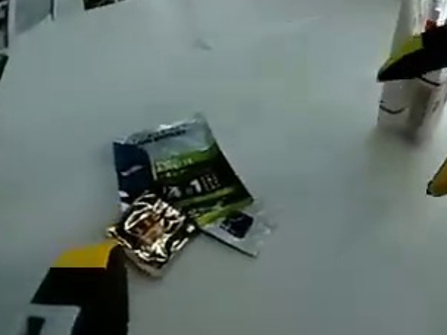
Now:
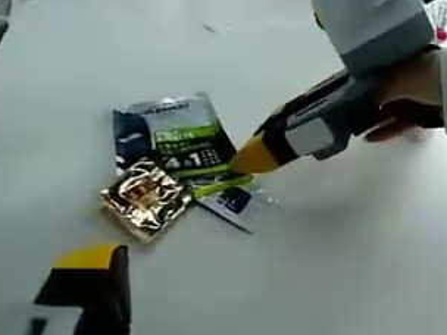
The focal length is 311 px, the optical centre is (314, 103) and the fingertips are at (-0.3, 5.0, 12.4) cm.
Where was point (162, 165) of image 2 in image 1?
[164, 196]
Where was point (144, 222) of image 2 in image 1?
[152, 255]
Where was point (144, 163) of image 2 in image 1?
[147, 196]
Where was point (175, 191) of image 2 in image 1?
[179, 221]
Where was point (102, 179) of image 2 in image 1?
[107, 217]
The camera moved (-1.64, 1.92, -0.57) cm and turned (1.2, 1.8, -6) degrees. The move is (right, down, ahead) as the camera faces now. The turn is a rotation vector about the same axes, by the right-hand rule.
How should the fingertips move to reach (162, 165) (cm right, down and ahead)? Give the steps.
Same point in image 1: (164, 196)
Lens distortion: too large to triangulate
Estimated depth ≈ 25.1 cm
Right of the camera ≈ -13.6 cm
Down from the camera ≈ 5.6 cm
From the fingertips = (right, down, depth) − fingertips = (-13.6, 5.6, 25.1) − (-0.3, 5.0, 12.4) = (-13.3, 0.6, 12.7) cm
Between the fingers? no
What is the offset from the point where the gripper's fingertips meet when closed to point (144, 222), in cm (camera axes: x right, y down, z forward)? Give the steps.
Same point in image 1: (152, 255)
Lens distortion: too large to triangulate
Estimated depth ≈ 19.3 cm
Right of the camera ≈ -12.5 cm
Down from the camera ≈ 8.8 cm
From the fingertips = (right, down, depth) − fingertips = (-12.5, 8.8, 19.3) − (-0.3, 5.0, 12.4) = (-12.2, 3.8, 6.9) cm
Between the fingers? no
